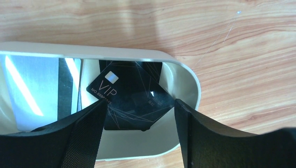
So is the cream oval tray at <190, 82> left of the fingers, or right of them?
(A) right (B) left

A

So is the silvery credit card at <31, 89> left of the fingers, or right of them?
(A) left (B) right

A

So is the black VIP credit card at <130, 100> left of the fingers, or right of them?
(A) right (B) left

B

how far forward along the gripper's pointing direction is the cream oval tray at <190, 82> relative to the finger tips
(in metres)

0.009 m

